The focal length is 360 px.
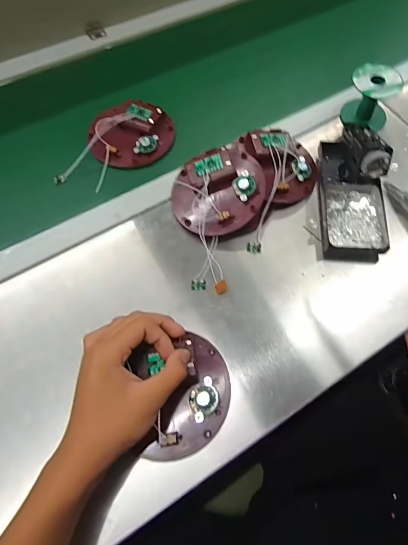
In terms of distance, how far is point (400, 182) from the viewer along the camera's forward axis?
0.47m

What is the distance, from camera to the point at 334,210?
0.44 metres

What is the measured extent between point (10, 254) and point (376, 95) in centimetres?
52.4

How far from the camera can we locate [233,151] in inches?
18.09

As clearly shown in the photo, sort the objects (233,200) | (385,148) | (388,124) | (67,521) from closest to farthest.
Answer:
1. (67,521)
2. (385,148)
3. (233,200)
4. (388,124)

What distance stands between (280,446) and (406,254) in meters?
0.34

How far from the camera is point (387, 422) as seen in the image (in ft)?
1.74

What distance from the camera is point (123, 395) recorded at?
1.079 feet

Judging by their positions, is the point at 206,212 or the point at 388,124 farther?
the point at 388,124

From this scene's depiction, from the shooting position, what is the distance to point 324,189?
45.7 cm

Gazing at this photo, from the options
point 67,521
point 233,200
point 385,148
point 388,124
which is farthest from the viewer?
point 388,124

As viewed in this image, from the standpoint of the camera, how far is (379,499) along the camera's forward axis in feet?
1.66

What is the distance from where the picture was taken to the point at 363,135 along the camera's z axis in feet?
1.22

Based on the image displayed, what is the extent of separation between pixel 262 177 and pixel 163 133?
0.583 feet

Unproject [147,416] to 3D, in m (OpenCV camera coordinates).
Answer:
(-0.046, 0.124, 0.333)

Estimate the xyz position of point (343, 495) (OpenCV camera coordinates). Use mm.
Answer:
(206, 318, 522)

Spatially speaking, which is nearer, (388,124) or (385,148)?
(385,148)

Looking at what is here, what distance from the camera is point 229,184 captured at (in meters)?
0.44

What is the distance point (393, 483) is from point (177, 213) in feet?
1.59

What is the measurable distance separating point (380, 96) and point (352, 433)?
498mm

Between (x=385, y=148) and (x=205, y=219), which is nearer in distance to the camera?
(x=385, y=148)

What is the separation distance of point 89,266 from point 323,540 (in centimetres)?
48.2

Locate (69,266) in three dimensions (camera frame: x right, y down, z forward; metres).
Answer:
(-0.156, -0.010, 0.455)
